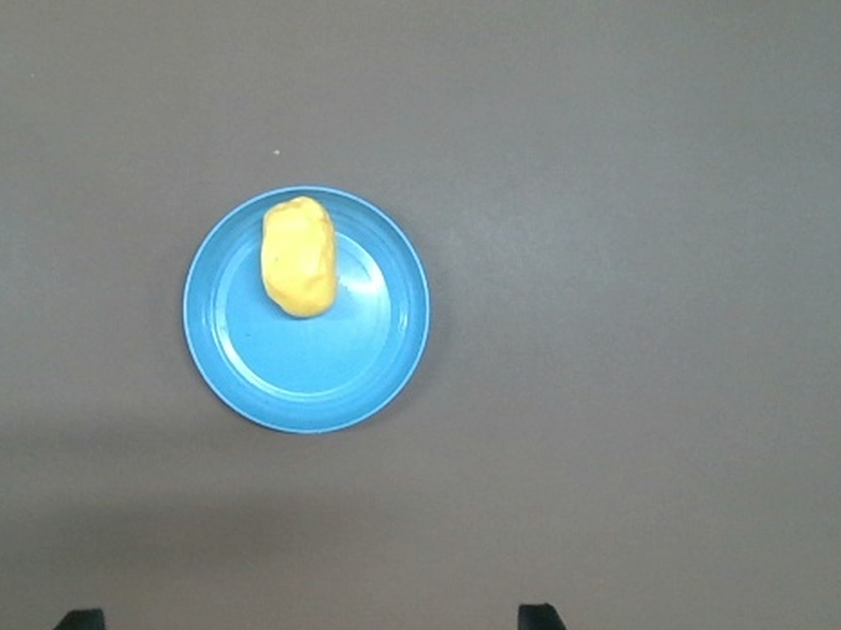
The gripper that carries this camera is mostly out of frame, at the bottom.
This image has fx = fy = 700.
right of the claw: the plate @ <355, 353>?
yes

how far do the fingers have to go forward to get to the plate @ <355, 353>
16.6in

